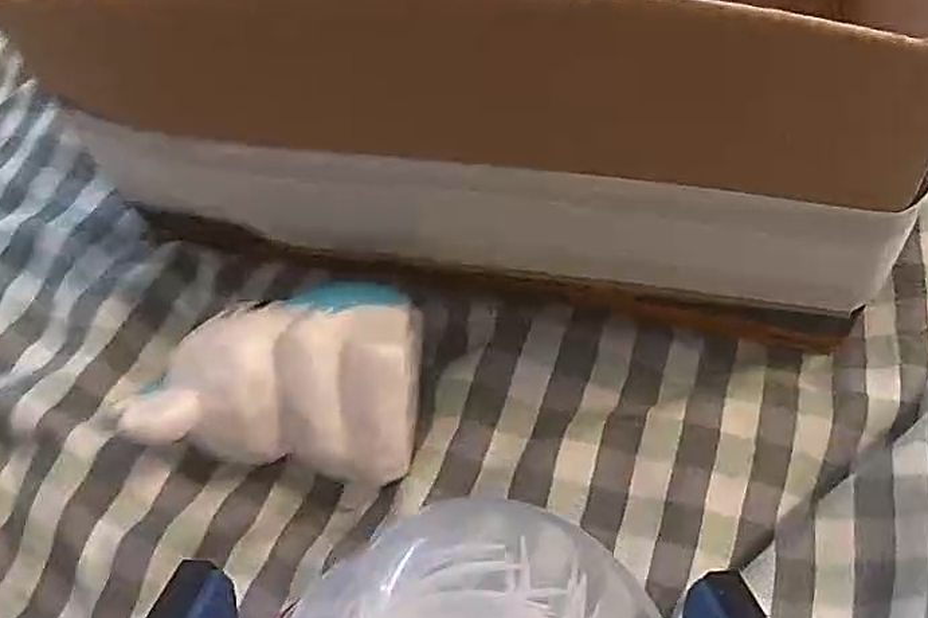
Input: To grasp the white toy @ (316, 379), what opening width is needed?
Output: about 0.040 m
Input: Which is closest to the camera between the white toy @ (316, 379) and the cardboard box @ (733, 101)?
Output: the cardboard box
